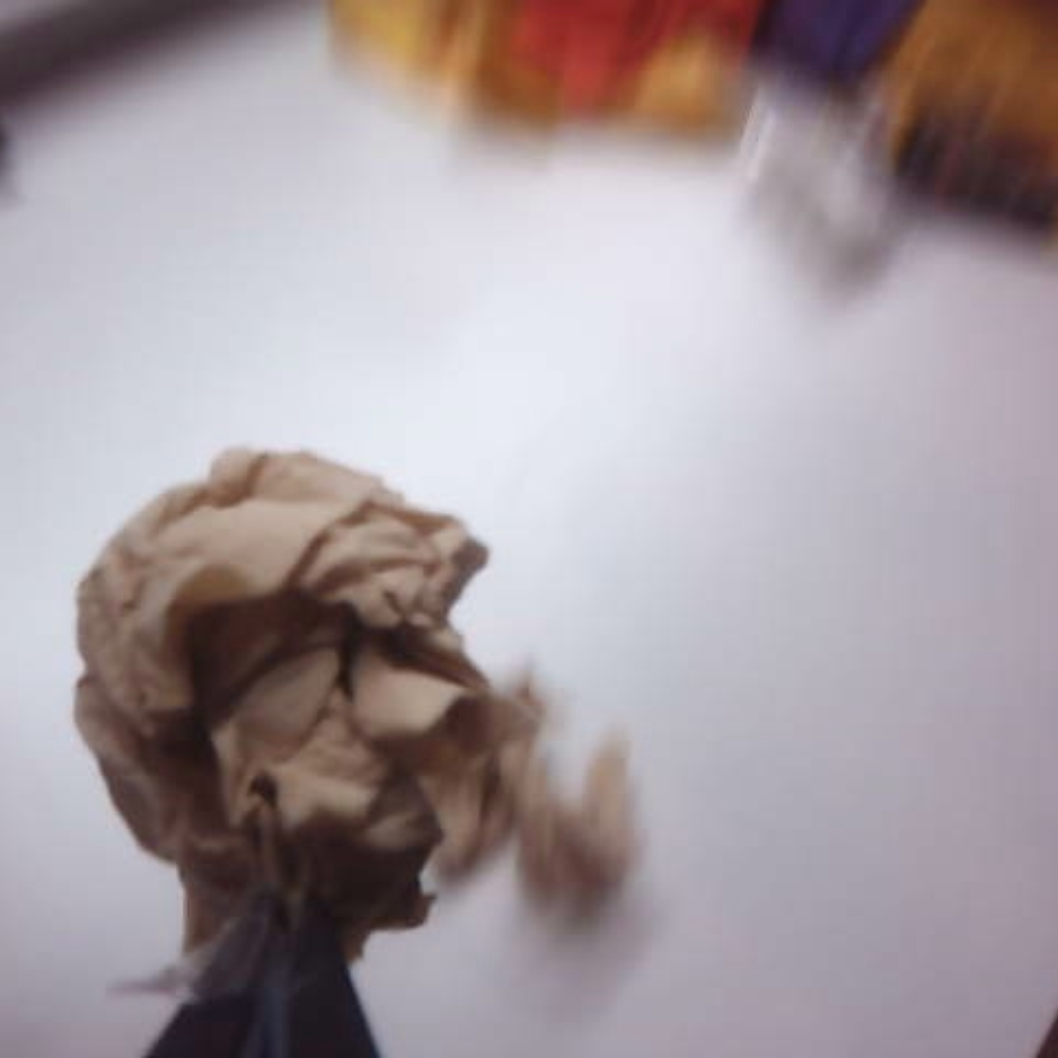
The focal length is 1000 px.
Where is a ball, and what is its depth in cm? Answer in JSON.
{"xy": [283, 673], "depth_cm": 9.8}
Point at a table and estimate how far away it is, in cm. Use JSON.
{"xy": [724, 554], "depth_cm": 42.2}
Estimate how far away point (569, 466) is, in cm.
44.2
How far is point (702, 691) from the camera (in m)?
0.38
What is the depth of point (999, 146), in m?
0.58
